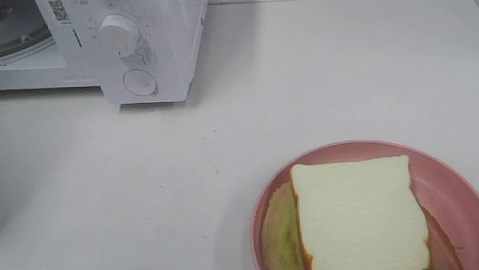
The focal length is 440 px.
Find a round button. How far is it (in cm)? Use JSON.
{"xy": [139, 81], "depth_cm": 49.6}
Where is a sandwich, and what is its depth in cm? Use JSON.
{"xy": [350, 240], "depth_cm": 35.1}
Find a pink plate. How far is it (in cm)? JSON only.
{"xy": [441, 190], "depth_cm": 42.6}
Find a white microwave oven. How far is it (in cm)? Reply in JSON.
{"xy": [129, 43], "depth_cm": 44.1}
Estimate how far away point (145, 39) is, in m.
0.456
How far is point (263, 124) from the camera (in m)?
0.518
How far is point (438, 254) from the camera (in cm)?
37.3
